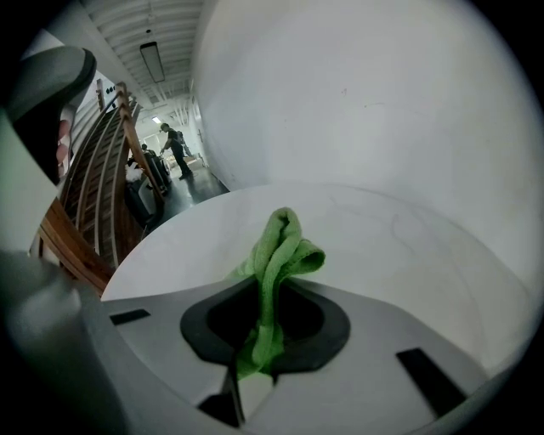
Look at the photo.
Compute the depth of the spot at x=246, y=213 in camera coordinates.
21.7cm
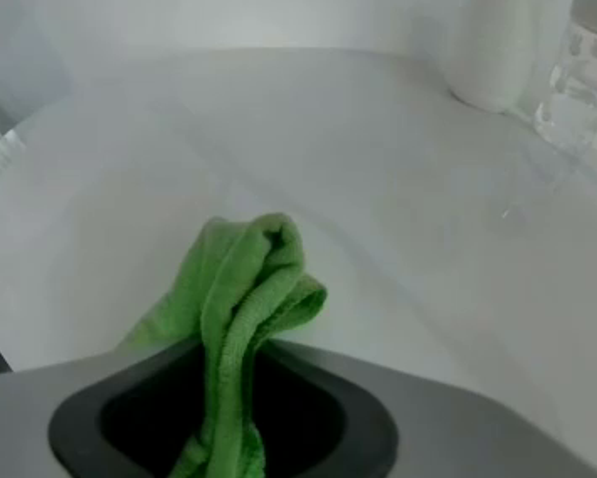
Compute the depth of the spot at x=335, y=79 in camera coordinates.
28.1cm
